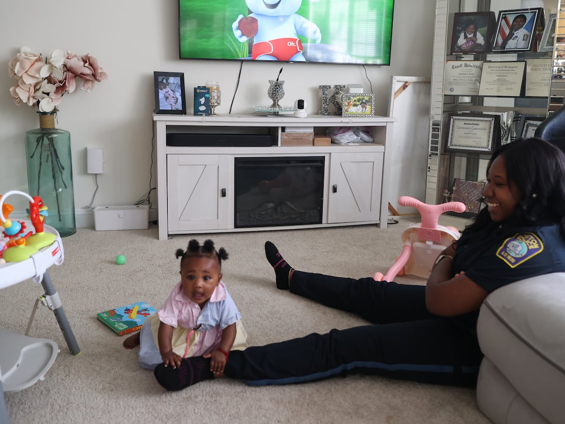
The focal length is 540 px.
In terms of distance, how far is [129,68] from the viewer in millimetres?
3346

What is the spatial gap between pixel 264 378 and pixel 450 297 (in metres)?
0.61

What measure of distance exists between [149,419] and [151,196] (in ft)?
7.25

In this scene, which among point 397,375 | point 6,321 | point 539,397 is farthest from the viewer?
point 6,321

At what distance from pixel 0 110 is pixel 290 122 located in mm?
1744

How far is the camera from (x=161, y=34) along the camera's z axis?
3345mm

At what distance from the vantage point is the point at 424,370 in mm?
1600

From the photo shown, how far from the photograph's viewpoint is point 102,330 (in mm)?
2031

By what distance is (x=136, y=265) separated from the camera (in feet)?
8.93

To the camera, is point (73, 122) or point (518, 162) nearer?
point (518, 162)

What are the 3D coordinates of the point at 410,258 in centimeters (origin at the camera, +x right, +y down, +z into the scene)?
(62, 23, 262)

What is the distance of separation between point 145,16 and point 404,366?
267 centimetres

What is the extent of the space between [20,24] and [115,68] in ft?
1.88

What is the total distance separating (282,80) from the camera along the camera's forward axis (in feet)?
11.8

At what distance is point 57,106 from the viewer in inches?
126

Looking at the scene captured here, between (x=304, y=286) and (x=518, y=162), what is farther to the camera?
(x=304, y=286)

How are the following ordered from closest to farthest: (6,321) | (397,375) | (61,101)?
(397,375) → (6,321) → (61,101)

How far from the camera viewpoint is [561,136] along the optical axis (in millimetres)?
2662

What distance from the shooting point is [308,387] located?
1654 mm

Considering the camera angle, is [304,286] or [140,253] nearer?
[304,286]

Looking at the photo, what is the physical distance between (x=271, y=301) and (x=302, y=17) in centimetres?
204

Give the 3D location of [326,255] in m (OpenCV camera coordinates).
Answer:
(0.24, 0.24, 2.92)

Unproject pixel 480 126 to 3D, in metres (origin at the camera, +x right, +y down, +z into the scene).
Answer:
(1.31, -0.56, 3.52)
